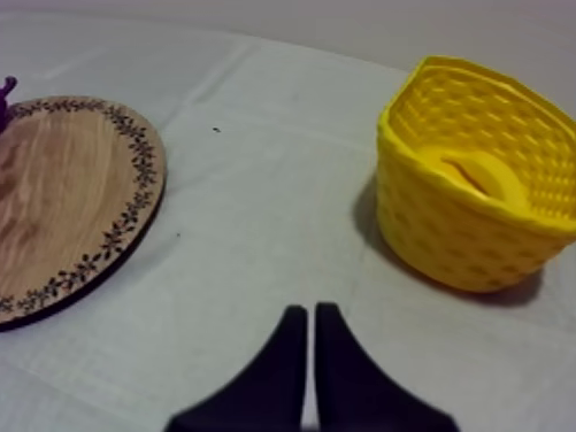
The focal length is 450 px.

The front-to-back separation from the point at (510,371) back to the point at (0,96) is 12.4cm.
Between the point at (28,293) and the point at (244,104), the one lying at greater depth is the point at (244,104).
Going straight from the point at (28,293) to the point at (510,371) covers 36.7cm.
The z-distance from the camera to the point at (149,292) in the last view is 31.6cm.
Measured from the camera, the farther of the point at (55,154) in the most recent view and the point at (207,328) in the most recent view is the point at (55,154) in the most recent view.
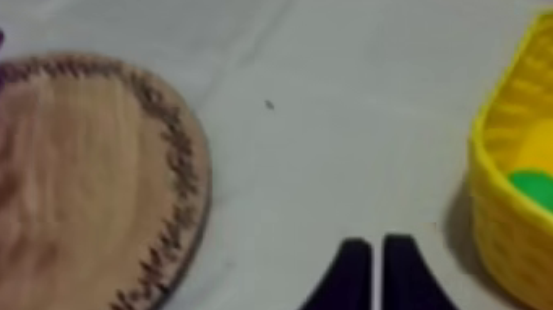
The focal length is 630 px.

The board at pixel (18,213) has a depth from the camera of 45.3cm.
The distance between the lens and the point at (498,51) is 55.4cm.
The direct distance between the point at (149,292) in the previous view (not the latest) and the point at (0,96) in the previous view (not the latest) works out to 30.7cm.
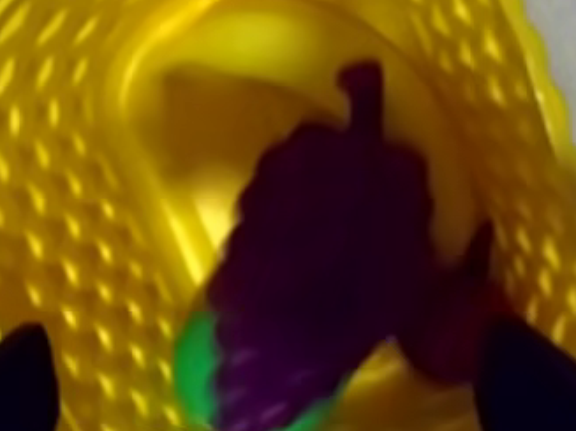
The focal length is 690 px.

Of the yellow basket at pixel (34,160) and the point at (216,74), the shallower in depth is the yellow basket at pixel (34,160).
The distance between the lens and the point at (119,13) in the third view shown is 22.9cm.
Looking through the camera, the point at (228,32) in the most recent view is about 25.5cm away.
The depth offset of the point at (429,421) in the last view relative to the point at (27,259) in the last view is 3.5cm.
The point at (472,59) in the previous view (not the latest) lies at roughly 54.8cm from the camera.
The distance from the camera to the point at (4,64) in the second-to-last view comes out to 55.7cm.
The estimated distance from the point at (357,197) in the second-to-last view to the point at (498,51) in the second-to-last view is 21.7cm.
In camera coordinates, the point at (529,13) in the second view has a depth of 59.6cm.
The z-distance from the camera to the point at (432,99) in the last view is 24.0cm.
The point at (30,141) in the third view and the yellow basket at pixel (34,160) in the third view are 0.7cm apart.
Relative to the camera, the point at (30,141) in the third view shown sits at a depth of 22.0cm.
